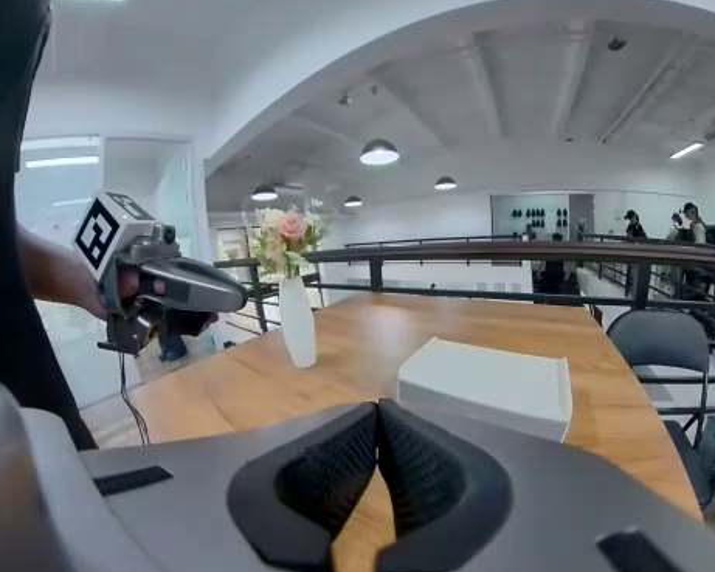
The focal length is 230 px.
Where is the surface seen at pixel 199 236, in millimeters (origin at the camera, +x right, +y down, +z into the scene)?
(-1822, -565, 2420)

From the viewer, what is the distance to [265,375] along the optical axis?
1.734 ft

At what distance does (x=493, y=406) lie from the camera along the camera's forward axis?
0.270 metres

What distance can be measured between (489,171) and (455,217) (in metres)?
1.583

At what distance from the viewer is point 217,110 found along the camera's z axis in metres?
2.175

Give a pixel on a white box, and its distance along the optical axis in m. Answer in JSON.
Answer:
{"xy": [489, 386], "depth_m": 0.303}

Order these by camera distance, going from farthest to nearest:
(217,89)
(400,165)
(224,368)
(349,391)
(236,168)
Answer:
(400,165), (236,168), (217,89), (224,368), (349,391)

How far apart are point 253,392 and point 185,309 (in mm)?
335

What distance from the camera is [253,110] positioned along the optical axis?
1.733 meters

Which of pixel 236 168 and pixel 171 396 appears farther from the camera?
pixel 236 168

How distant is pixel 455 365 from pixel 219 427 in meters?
0.441

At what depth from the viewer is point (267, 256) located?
1.431 feet

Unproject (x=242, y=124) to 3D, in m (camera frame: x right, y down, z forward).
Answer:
(-1.101, -1.508, 1.855)

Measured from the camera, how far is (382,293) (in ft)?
3.893

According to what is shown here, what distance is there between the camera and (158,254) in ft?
0.743

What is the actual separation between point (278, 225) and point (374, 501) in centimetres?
43.5

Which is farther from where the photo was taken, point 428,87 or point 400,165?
point 400,165

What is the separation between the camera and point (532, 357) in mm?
338
